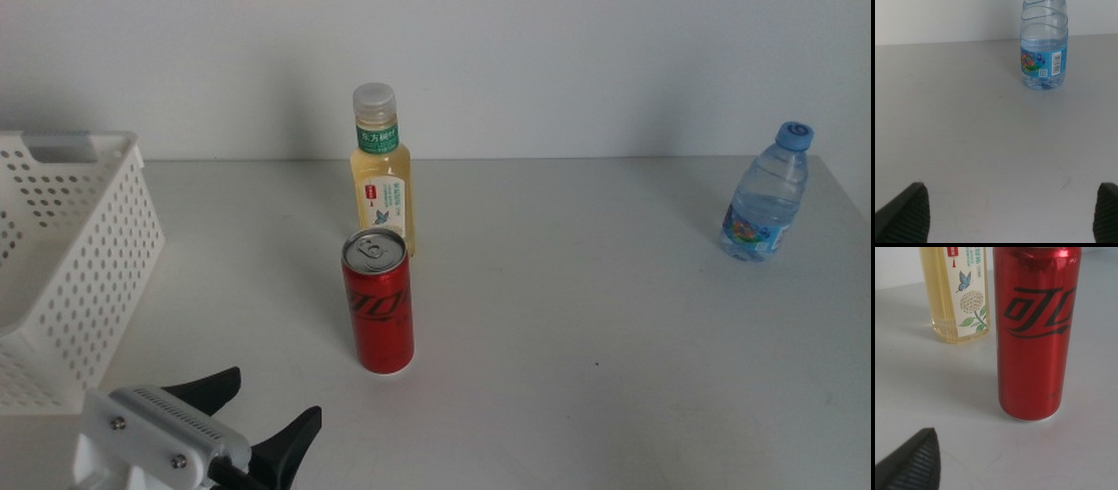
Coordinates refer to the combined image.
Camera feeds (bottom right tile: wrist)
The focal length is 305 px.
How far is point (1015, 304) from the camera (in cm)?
19.3
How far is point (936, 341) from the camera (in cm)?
36.2
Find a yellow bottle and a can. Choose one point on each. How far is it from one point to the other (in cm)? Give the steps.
Yellow bottle: pixel (957, 293), depth ≈ 31.7 cm
Can: pixel (1034, 335), depth ≈ 20.5 cm
Offset in the image plane ≈ 9.4 cm
Depth offset = 31.7 - 20.5 = 11.2 cm
Distance = sqrt(offset in the image plane^2 + depth offset^2) = sqrt(9.4^2 + 11.2^2) = 14.6 cm
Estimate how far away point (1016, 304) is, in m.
0.193
